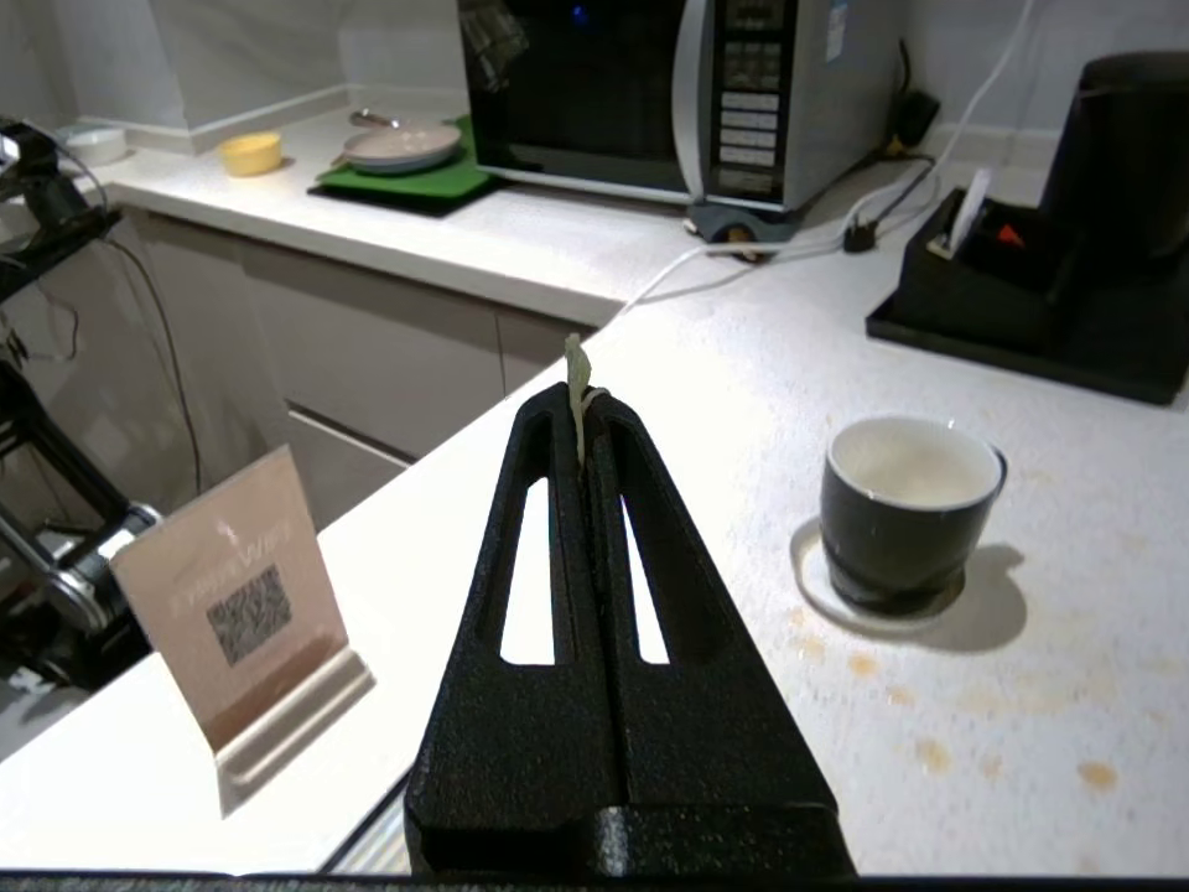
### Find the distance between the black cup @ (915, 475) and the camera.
Estimated at 47.0 centimeters.

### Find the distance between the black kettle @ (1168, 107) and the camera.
Estimated at 68.4 centimeters.

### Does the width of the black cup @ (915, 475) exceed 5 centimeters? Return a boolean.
true

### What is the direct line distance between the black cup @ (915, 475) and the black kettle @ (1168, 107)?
Estimated: 50.4 centimeters.

